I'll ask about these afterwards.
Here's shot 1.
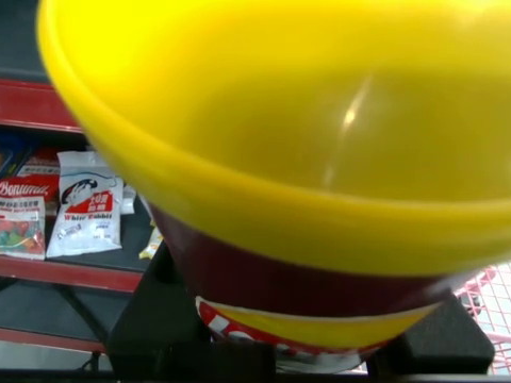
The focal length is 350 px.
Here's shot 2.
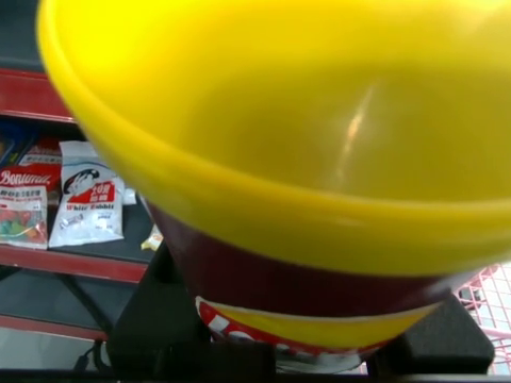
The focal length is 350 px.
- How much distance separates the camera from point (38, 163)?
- ~719 millimeters
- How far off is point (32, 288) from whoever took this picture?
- ~1003 millimeters
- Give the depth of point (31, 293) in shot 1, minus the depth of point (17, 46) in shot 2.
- 691 millimeters
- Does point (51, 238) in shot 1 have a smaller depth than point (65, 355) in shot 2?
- yes
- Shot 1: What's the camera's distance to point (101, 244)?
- ~652 millimeters
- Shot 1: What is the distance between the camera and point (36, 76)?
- ~300 millimeters
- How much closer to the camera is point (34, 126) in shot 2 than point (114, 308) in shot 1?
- 190 millimeters
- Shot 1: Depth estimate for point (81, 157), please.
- ~714 millimeters
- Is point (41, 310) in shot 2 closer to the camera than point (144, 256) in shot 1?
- no
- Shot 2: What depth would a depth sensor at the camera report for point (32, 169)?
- ~699 millimeters
